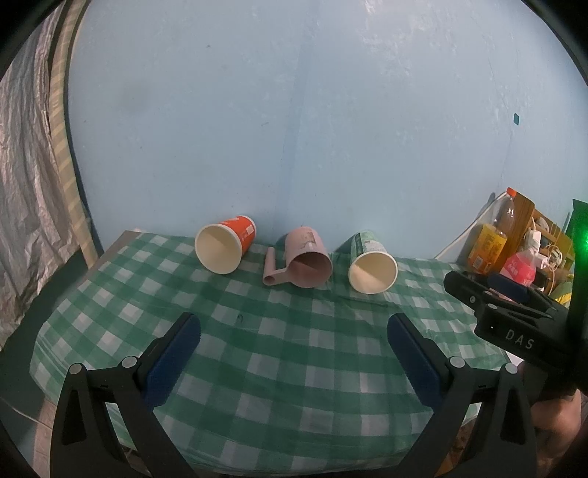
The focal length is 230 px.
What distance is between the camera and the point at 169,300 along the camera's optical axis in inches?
11.82

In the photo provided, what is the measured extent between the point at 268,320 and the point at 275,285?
76 mm

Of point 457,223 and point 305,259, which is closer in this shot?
point 305,259

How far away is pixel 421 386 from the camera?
0.209 feet

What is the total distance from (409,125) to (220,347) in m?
0.494

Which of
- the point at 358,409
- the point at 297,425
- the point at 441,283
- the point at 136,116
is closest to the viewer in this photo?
the point at 297,425

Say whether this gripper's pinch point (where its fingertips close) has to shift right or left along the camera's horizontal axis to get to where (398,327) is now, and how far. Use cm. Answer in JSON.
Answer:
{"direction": "right", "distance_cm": 5.1}

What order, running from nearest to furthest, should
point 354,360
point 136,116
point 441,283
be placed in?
point 354,360, point 136,116, point 441,283

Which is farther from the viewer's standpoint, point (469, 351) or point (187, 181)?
point (187, 181)

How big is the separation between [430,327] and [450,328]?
0.169 ft

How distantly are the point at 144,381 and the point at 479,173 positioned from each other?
65.7 centimetres

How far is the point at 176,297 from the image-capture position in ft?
1.019

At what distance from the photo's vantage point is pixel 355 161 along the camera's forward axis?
1.295 feet

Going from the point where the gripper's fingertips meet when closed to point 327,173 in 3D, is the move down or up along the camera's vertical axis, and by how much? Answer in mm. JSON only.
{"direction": "up", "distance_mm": 175}

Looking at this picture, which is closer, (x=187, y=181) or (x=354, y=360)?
(x=354, y=360)

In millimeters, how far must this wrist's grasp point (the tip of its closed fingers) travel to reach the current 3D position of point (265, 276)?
238

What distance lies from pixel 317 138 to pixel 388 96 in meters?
0.166

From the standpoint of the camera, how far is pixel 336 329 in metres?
0.313

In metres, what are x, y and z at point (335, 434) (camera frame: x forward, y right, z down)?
(0.179, 0.047, 0.203)

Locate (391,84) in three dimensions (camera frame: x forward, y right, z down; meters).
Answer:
(0.307, 0.184, -0.302)

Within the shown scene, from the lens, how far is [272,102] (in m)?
0.332

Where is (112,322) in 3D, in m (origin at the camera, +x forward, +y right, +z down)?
(0.237, -0.261, 0.108)

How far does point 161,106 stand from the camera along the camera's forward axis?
1.021ft

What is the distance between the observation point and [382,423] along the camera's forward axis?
0.189 meters

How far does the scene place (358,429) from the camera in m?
0.185

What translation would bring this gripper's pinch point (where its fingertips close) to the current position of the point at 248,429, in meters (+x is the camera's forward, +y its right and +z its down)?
(0.045, -0.045, 0.154)

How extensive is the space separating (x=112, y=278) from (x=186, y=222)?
201mm
